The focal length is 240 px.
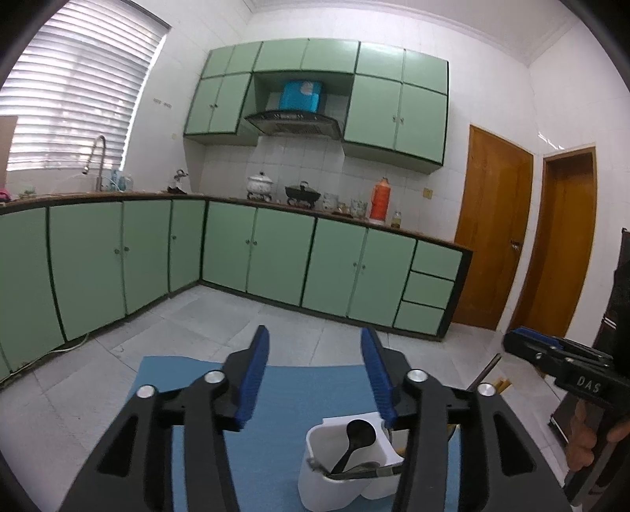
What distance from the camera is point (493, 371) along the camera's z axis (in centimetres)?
134.8

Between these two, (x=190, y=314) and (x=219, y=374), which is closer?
(x=219, y=374)

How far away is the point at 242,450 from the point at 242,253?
173.8 cm

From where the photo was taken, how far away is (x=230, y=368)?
0.279 ft

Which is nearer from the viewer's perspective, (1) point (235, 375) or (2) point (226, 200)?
(1) point (235, 375)

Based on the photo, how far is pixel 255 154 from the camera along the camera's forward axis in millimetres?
2224

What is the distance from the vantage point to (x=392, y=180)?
6.710ft

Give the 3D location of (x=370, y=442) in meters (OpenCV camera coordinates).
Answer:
(0.057, 0.181, 0.199)

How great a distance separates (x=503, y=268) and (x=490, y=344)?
0.81 meters

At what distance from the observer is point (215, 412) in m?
0.06

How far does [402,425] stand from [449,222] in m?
2.37

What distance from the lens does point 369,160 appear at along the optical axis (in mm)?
2025

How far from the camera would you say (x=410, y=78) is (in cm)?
139.2

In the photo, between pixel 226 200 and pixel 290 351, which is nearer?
pixel 290 351

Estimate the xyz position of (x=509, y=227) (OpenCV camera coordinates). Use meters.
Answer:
(2.015, -0.419, 1.888)

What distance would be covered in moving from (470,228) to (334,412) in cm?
228.4

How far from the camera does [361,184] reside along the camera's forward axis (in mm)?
2108

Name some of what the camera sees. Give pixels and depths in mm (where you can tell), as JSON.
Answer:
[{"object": "black spoon", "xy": [354, 437], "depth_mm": 211}, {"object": "white utensil holder", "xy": [328, 492]}, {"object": "blue mat", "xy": [299, 394], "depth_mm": 398}]
